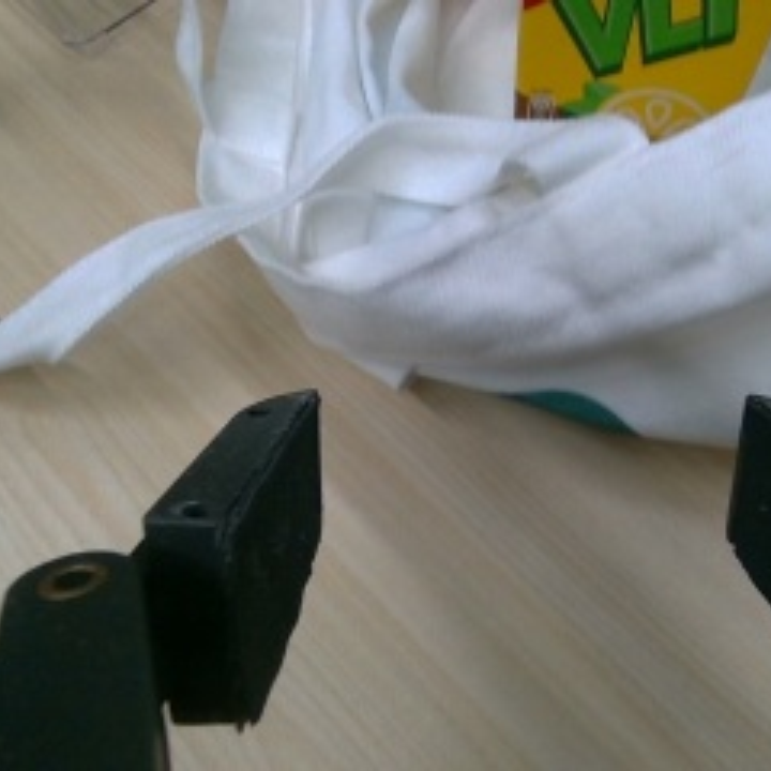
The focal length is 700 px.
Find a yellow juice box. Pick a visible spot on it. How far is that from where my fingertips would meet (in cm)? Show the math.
Where the fingertips would meet: at (513, 426), depth ≈ 11.2 cm
Yellow juice box: at (650, 59), depth ≈ 18.7 cm
Ahead = object depth - fingertip depth = 18.7 - 11.2 = 7.5 cm
Right of the fingertips ≈ 4.3 cm
Down from the fingertips ≈ -9.4 cm
Straight-line distance = √(ahead² + right² + down²) = √(7.5² + 4.3² + (-9.4)²) = 12.8 cm
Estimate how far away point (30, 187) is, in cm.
23.4
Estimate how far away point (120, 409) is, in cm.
20.2
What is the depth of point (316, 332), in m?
0.17
